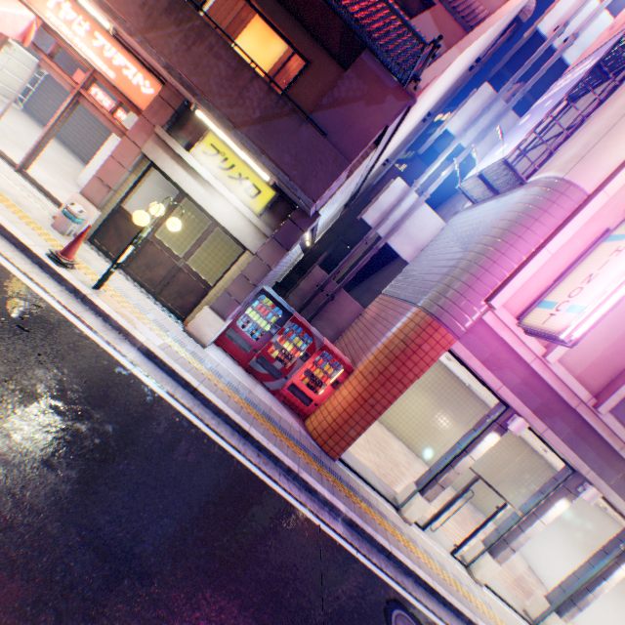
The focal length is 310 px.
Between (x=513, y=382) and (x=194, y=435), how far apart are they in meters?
7.73

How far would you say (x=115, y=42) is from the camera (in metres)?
7.02

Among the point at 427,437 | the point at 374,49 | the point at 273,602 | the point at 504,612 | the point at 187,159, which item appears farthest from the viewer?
the point at 427,437

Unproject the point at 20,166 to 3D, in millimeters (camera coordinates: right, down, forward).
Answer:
(-7364, -3688, 7895)

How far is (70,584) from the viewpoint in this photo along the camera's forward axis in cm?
278

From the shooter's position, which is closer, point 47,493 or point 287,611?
point 47,493

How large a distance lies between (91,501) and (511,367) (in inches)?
349

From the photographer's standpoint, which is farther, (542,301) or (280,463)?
(542,301)

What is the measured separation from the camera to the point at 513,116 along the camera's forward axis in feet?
38.9

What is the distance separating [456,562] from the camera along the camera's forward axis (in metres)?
9.03

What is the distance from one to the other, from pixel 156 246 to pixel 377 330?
21.3 ft

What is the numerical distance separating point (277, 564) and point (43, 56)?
1198 centimetres

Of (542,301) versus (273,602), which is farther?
(542,301)

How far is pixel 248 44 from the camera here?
26.0 ft

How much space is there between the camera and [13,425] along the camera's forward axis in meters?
3.45

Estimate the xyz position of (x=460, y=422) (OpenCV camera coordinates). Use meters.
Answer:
(7.66, 5.69, 16.19)

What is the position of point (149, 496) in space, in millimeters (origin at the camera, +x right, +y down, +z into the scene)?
(-2065, 2338, 3969)

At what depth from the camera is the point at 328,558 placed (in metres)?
5.51

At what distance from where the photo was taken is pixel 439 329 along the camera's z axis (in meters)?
7.87

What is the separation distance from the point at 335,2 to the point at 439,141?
9.49m

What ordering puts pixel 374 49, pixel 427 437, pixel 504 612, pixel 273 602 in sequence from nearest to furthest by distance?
pixel 273 602 → pixel 374 49 → pixel 504 612 → pixel 427 437

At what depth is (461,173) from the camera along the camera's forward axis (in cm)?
1466

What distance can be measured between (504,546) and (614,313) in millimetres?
6993
